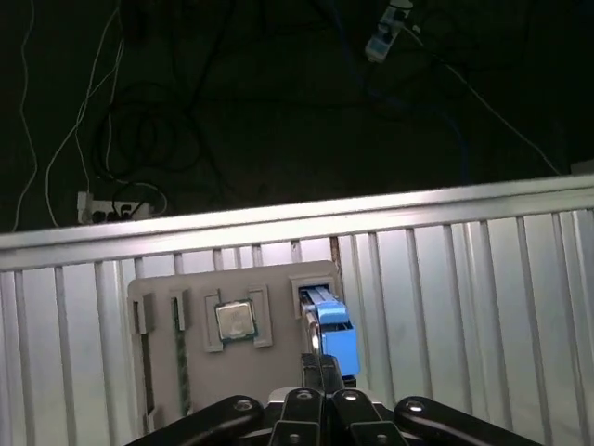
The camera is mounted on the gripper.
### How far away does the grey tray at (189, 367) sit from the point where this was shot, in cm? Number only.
35.7

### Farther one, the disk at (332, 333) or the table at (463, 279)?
table

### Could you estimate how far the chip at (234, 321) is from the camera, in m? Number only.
0.350

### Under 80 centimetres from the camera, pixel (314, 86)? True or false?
False

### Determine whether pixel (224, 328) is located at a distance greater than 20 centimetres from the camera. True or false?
True

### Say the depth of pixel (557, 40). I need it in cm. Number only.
127.5

